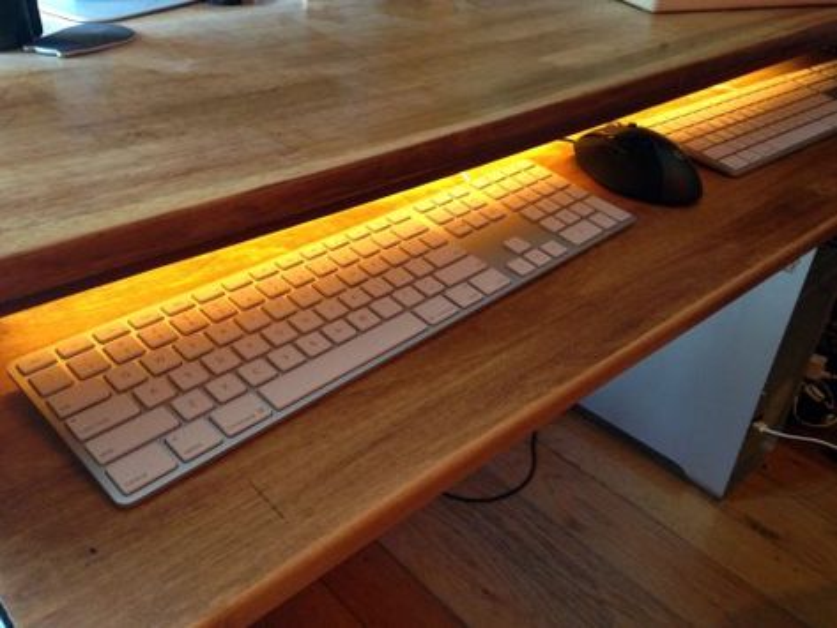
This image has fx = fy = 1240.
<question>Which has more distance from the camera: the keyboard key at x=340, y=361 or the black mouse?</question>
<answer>Comparing the keyboard key at x=340, y=361 and the black mouse, the more distant object is the black mouse.</answer>
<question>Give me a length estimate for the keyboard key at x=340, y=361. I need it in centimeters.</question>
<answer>A ruler laid along the keyboard key at x=340, y=361 would read about 9.8 centimeters.</answer>
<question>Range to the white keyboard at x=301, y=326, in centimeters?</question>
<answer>From where the picture was taken, the white keyboard at x=301, y=326 is about 72.8 centimeters away.</answer>
